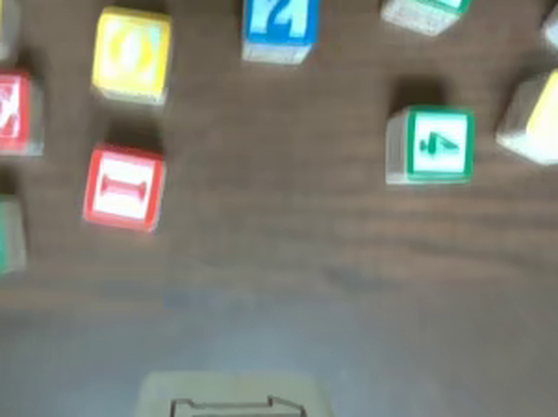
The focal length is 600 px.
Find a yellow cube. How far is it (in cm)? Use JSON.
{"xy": [134, 37], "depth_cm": 24.8}
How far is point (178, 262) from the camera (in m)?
0.291
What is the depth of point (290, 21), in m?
0.250
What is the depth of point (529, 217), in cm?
29.7
